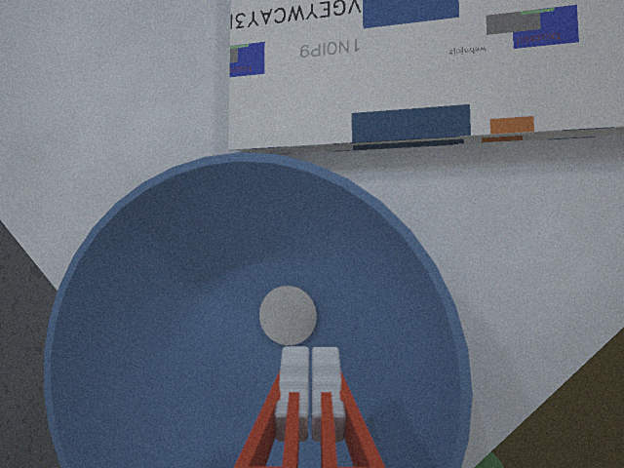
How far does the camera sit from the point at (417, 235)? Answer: approx. 130 mm
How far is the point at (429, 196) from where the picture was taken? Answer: approx. 130 mm
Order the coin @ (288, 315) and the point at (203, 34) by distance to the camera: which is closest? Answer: the coin @ (288, 315)
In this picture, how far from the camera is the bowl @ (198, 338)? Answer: approx. 139 mm
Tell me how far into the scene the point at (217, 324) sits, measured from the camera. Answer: approx. 138 mm
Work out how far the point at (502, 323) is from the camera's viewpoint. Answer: approx. 122 mm
